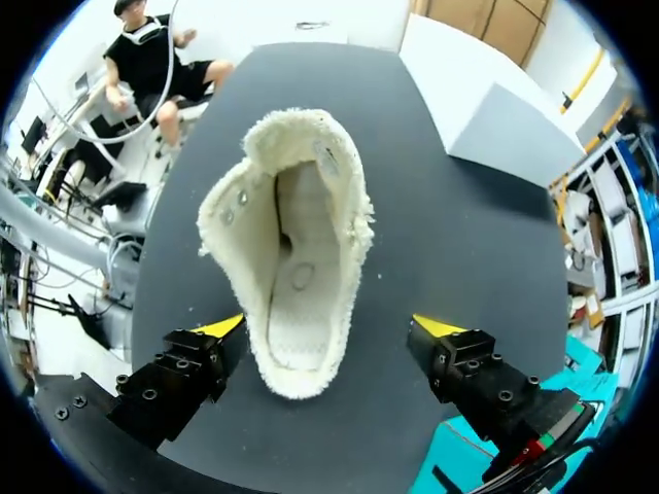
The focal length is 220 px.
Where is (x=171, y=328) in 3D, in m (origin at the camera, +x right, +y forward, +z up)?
(-0.167, 0.173, -0.089)

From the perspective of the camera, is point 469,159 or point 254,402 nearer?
point 254,402

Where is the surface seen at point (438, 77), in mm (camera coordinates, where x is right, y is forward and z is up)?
(176, 246, 272)

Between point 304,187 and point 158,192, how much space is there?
2.798 ft

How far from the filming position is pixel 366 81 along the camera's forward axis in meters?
0.315

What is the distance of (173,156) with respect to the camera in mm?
1120

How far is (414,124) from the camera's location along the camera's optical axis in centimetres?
28.1

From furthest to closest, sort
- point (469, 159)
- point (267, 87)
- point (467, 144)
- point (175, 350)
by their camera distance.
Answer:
point (267, 87) > point (469, 159) > point (467, 144) > point (175, 350)

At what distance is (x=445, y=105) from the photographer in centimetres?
24.6

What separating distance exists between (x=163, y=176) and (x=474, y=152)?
1.572 meters

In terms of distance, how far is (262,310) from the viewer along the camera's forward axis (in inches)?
6.14

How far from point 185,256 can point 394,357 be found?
23.6 cm

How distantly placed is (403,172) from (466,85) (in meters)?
0.158

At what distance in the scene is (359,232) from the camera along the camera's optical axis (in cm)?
11.0

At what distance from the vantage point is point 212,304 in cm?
18.5

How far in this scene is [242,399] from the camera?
158 mm

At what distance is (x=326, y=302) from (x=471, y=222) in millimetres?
200

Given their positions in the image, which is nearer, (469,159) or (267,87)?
(469,159)

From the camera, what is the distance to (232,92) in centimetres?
29.4

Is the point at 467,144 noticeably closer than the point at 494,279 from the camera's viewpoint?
No

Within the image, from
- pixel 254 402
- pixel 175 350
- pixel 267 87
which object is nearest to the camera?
pixel 175 350

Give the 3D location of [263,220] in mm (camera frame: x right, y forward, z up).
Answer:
(-53, 167, 19)

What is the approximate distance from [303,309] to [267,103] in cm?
30.2
